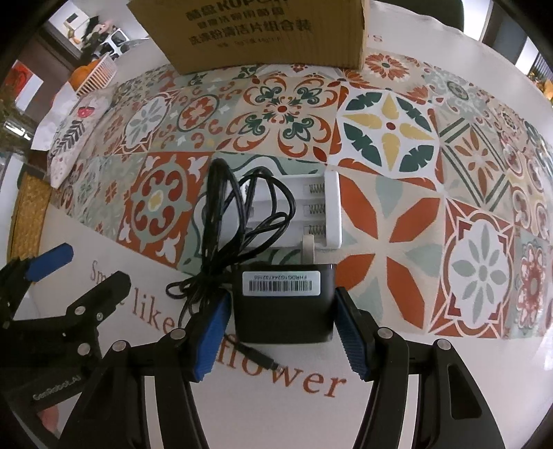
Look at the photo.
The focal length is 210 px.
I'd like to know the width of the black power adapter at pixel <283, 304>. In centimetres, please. 4.9 cm.
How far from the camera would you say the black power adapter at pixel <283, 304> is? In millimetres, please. 98 mm.
